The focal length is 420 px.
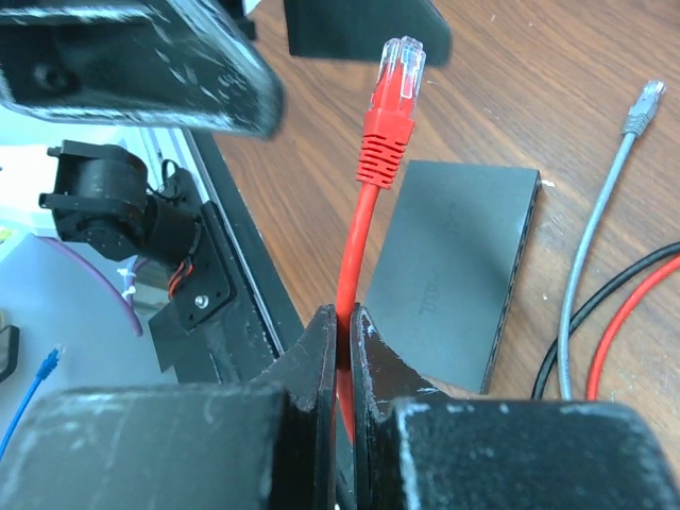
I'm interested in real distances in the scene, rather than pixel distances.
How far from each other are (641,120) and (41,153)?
451 mm

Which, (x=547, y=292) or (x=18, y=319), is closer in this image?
(x=547, y=292)

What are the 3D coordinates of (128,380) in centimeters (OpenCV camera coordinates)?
(-24.0, 13.0, 45.0)

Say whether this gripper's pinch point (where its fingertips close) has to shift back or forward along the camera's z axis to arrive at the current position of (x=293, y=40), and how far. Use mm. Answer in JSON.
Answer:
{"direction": "forward", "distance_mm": 28}

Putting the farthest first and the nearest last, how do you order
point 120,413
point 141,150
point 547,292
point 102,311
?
point 141,150 > point 102,311 > point 547,292 > point 120,413

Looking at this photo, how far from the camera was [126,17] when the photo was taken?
93 mm

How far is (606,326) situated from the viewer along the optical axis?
26.3 cm

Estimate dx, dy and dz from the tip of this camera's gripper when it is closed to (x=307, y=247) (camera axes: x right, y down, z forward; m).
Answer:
(-0.037, -0.032, 0.245)

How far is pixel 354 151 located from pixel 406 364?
0.33m

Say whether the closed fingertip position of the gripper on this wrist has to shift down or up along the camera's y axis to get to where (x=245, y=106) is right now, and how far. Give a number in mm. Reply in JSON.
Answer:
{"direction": "up", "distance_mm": 51}

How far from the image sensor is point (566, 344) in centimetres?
26.5

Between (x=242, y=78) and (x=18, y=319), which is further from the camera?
(x=18, y=319)

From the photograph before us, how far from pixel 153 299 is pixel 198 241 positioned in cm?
9.3

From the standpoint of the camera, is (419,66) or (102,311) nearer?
(419,66)

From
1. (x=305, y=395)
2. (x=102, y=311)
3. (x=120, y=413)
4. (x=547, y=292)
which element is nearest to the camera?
(x=120, y=413)

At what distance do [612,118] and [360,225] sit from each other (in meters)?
0.27

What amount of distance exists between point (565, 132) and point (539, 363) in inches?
6.78

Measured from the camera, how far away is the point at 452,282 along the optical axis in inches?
11.56

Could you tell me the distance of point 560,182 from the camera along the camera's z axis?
0.991 ft

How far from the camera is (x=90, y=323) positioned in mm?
512

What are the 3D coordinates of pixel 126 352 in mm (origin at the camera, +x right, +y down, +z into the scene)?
(-248, 102, 465)

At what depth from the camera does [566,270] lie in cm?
28.4

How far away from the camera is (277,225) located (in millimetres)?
420

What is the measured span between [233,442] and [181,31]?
0.09m

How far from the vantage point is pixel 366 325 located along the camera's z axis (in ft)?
0.40

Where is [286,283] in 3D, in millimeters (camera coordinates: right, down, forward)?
(-58, 20, 394)

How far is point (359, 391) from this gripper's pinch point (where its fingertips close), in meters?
0.07
